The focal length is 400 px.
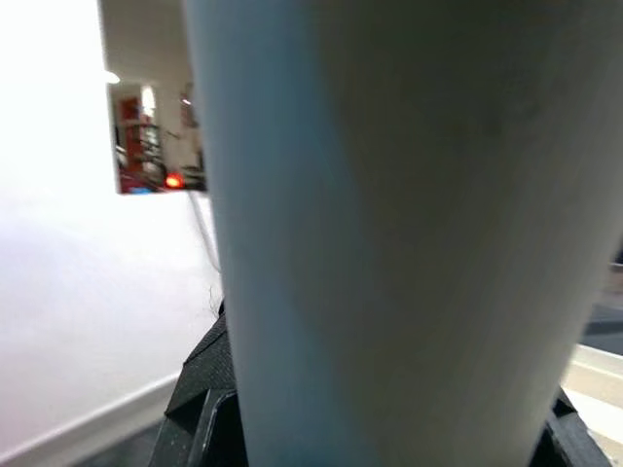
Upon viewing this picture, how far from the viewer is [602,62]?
1.89 inches

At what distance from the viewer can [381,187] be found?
0.160 feet

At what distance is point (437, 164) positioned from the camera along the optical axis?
4.8 centimetres

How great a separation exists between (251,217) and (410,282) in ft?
0.074

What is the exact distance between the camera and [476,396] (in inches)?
2.23

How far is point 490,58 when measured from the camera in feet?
0.151

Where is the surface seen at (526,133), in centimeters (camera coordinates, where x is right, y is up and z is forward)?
(2.6, 1.2, 4.8)

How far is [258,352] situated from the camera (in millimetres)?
60

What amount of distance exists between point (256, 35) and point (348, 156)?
0.018 meters

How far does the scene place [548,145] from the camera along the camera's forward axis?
4.9 cm

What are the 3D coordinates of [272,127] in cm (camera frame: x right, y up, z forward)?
(-0.5, 1.3, 4.9)

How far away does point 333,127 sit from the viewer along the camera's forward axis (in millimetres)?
48

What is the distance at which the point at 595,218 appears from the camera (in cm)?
5.2

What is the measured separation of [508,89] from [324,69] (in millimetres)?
22

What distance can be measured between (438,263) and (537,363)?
24 mm

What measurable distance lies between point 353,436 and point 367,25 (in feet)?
0.184

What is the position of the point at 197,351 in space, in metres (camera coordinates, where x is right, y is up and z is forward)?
(-0.024, -0.025, 0.082)
